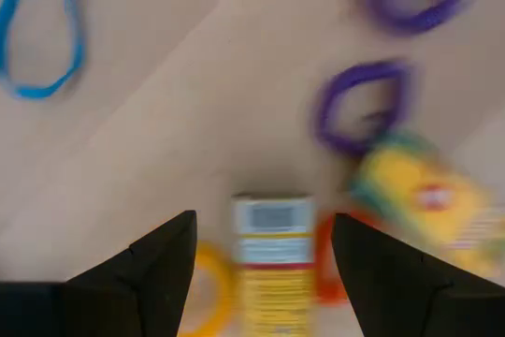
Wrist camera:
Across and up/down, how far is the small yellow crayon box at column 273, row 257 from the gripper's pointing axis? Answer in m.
Right by 0.009 m, down by 0.034 m.
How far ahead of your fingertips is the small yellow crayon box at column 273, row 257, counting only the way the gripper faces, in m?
Around 0.027 m.
